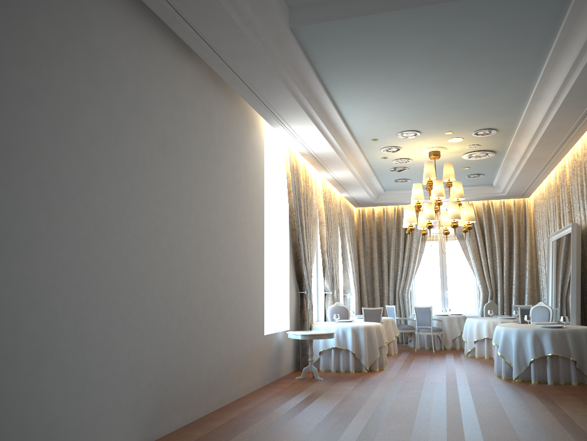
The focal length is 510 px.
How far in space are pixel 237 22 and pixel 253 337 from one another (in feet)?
14.6

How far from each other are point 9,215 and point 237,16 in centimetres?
290

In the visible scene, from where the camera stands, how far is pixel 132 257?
469 cm

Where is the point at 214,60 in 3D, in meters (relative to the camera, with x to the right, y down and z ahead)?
(-0.91, -1.84, 5.85)

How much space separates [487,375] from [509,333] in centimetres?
89

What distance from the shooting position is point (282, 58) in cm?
614

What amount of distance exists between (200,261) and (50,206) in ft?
8.06

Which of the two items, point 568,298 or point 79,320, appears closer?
point 79,320

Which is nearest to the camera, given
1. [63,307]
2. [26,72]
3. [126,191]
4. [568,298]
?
[26,72]

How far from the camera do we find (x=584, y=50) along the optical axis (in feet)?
19.1

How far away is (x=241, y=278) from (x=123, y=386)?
2883 millimetres

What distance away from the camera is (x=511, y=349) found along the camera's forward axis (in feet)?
27.4

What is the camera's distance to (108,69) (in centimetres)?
448

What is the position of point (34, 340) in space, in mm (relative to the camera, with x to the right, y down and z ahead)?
(-1801, 832, 3537)

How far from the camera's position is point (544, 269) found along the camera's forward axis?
13102mm

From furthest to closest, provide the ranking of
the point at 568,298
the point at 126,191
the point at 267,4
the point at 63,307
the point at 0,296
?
the point at 568,298, the point at 267,4, the point at 126,191, the point at 63,307, the point at 0,296

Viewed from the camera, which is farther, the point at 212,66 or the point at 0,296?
the point at 212,66

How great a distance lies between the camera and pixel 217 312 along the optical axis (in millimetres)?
6390

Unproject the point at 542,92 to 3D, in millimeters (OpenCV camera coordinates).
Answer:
(3618, -1861, 7383)

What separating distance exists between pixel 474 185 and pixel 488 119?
17.9 feet

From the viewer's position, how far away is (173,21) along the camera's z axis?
16.5 ft

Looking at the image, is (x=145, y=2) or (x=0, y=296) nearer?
(x=0, y=296)

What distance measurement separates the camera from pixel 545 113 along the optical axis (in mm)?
7835
